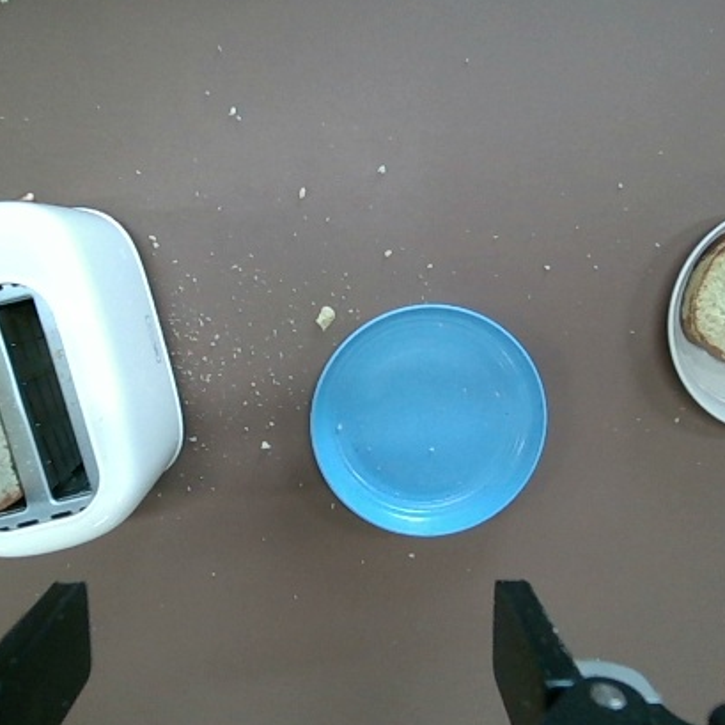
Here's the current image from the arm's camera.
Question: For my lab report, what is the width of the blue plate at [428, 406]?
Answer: In reality, the blue plate at [428, 406] is 19.8 cm wide.

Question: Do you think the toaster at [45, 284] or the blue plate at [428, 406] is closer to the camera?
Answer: Between the toaster at [45, 284] and the blue plate at [428, 406], the one closer to the camera is the toaster.

